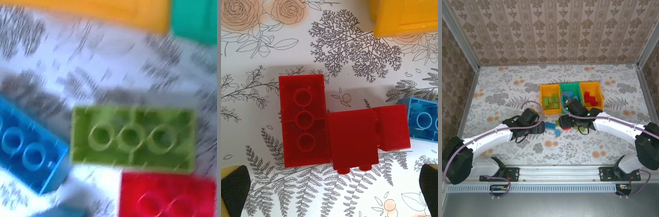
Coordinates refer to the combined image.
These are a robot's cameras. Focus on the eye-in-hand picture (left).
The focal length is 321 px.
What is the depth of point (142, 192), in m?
0.160
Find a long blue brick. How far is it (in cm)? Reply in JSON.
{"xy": [14, 141], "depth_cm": 17.9}
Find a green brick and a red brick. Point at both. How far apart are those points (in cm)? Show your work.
Green brick: at (133, 138), depth ≈ 16.5 cm
Red brick: at (167, 206), depth ≈ 15.7 cm
Offset across the image ≈ 3.7 cm
Depth offset = 16.5 − 15.7 = 0.8 cm
Distance = √(offset across the image² + depth offset²) = √(3.7² + 0.8²) = 3.8 cm
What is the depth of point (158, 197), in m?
0.158
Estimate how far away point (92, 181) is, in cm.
18.8
